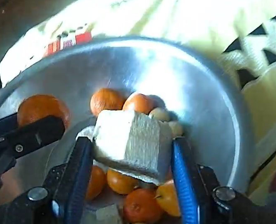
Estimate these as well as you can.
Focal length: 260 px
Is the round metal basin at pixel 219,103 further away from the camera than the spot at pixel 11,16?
no
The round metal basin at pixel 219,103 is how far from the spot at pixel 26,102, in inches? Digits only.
7.1
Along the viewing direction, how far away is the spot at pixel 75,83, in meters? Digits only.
0.330
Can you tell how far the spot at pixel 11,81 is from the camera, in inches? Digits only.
11.8
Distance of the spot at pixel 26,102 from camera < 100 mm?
no
